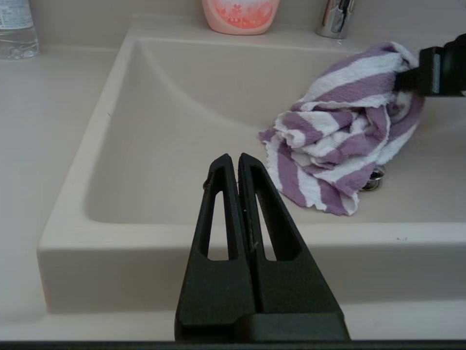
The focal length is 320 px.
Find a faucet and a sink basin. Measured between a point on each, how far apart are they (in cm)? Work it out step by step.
Faucet: at (333, 26), depth: about 45.6 cm
Sink basin: at (201, 86), depth: about 42.2 cm
Offset in the image plane: about 21.7 cm
Depth offset = 45.6 - 42.2 = 3.4 cm
Total distance = sqrt(offset in the image plane^2 + depth offset^2) = sqrt(21.7^2 + 3.4^2) = 22.0 cm
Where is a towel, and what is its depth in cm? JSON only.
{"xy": [345, 128], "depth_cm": 33.8}
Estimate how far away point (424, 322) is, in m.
0.17
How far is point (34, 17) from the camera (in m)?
0.47
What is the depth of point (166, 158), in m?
0.33
